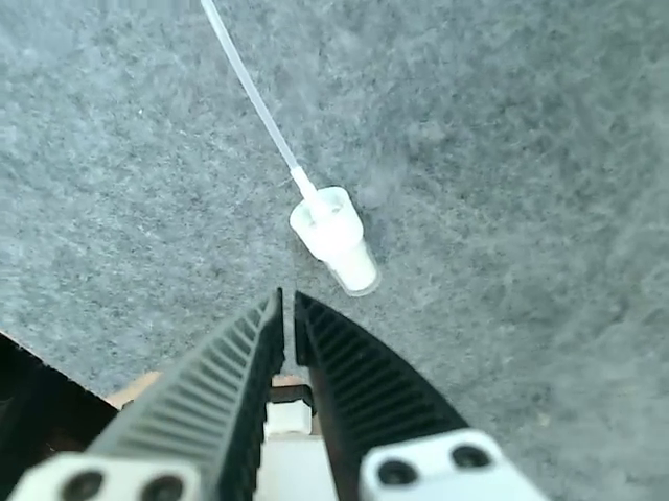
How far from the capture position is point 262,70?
0.144 meters

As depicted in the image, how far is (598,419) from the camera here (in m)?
0.250

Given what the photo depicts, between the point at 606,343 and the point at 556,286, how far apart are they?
4.7 centimetres

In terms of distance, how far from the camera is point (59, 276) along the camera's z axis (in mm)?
189

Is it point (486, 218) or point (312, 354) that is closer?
point (312, 354)

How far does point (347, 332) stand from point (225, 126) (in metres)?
0.082

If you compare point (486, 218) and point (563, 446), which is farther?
point (563, 446)

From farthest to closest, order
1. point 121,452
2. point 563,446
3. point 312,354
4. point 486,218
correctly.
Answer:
point 563,446, point 486,218, point 312,354, point 121,452

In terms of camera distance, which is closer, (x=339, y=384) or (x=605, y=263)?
(x=339, y=384)

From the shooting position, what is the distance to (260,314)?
0.125m

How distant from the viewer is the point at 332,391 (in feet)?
0.321

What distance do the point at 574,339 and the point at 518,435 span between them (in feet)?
0.247

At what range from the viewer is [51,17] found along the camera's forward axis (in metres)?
0.134

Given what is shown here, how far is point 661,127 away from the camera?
0.156m

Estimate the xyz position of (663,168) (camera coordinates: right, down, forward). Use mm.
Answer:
(115, -31, 164)

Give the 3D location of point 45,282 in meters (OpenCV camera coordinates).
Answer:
(-0.116, 0.010, 0.191)

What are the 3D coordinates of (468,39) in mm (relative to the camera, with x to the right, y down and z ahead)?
(40, -64, 140)

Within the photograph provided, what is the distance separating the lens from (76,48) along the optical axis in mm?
139

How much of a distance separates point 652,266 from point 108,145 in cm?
20.9

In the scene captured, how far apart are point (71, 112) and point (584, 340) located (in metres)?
0.224

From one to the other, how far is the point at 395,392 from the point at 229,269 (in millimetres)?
111

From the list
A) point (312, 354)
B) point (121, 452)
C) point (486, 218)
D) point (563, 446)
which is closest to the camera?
point (121, 452)

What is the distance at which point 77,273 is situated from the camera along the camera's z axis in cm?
18.9
